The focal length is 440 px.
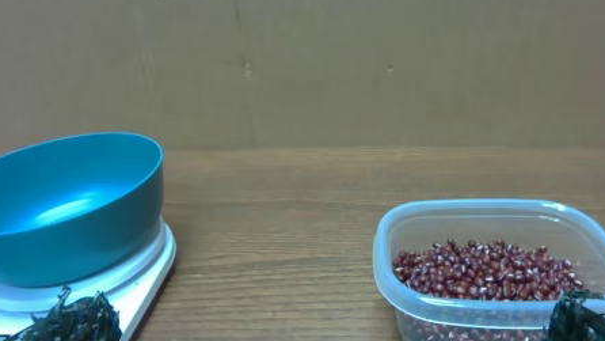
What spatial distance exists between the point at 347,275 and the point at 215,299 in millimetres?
113

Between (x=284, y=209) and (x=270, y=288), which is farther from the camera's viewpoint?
(x=284, y=209)

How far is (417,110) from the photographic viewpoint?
1.930 feet

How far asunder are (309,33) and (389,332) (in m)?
0.386

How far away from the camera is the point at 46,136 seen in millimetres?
704

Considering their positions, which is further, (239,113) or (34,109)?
(34,109)

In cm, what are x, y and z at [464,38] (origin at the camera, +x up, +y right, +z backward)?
(16.6, 20.4, -53.5)

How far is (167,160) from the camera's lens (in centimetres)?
63.1

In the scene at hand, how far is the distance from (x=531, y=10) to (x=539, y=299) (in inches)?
14.95

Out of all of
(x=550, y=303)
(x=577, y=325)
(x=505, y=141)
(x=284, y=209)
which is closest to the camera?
(x=577, y=325)

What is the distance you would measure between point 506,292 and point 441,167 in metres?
0.279

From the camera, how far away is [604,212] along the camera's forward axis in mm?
430

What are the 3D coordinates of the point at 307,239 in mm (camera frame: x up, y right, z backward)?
(-68, 6, -437)

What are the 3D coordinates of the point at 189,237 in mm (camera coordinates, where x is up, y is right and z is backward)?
(-67, -114, -458)

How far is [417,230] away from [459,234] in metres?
0.034

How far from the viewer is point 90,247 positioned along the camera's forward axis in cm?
32.8

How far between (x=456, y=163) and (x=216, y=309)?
1.146 feet

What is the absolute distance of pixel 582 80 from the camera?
533mm

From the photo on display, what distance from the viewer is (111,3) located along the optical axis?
1.940 ft

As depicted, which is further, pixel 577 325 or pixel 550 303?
pixel 550 303

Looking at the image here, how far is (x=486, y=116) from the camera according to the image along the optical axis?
0.575m

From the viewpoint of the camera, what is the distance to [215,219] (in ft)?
1.586

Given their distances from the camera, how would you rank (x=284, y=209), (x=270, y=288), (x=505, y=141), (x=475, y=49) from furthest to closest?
(x=505, y=141) → (x=475, y=49) → (x=284, y=209) → (x=270, y=288)
